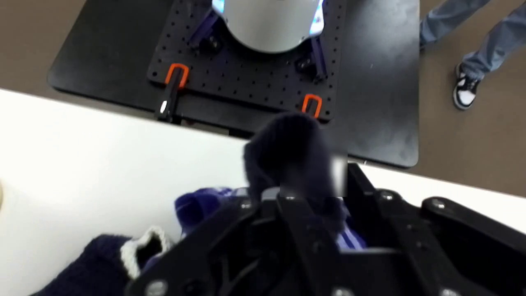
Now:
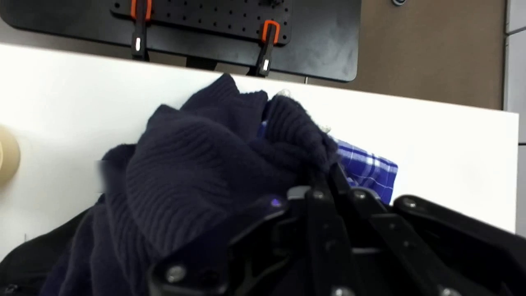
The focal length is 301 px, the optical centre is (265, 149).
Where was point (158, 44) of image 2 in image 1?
[189, 112]
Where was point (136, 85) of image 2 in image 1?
[149, 147]
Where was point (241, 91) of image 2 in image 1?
hidden
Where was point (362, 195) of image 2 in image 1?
on the gripper
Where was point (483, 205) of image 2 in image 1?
out of view
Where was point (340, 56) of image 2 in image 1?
[396, 139]
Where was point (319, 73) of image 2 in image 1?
[370, 154]
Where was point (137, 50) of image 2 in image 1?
[161, 112]
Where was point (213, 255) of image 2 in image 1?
on the gripper
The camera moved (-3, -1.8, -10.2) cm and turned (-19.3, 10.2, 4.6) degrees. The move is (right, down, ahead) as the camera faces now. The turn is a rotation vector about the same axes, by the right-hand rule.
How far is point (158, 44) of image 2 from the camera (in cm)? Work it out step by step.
In image 1: (189, 112)
Lens distortion: small
Without the rotation = (189, 112) rotated by (19.3, -10.2, -4.6) degrees = (108, 3)
Disparity in x = 108 - 158 = -50 px
Pixels from centre = 108 - 265 = -157 px
Depth = (focal length · move right - pixels from centre · move ahead) / disparity = (301 · (-3) - (-157) · (-10.2)) / (-50) = (-903 - 1601.4) / (-50) = -2504.4 / (-50) = 50.1 cm
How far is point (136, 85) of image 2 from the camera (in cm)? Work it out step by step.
In image 1: (149, 147)
Lens distortion: small
Without the rotation = (149, 147) rotated by (19.3, -10.2, -4.6) degrees = (68, 49)
Disparity in x = 68 - 136 = -68 px
Pixels from centre = 68 - 265 = -197 px
Depth = (focal length · move right - pixels from centre · move ahead) / disparity = (301 · (-3) - (-197) · (-10.2)) / (-68) = (-903 - 2009.4) / (-68) = -2912.4 / (-68) = 42.8 cm
